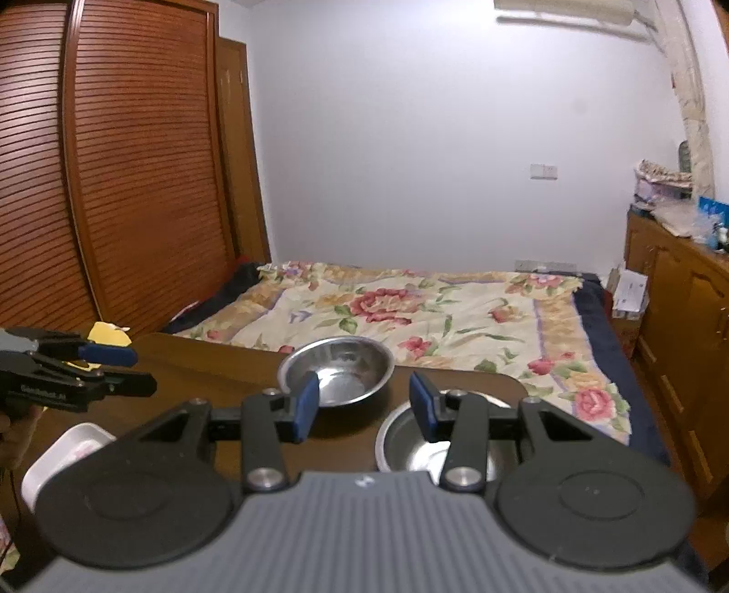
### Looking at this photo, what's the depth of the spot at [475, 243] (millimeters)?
2057 mm.

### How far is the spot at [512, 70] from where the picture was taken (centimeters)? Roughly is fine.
154 cm.

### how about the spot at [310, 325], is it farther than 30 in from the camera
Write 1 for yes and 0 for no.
1

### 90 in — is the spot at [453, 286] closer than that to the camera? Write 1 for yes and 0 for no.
1

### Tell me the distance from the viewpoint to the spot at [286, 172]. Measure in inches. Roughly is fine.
90 in.

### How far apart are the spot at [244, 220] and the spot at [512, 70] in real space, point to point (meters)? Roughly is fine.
2.04 m.

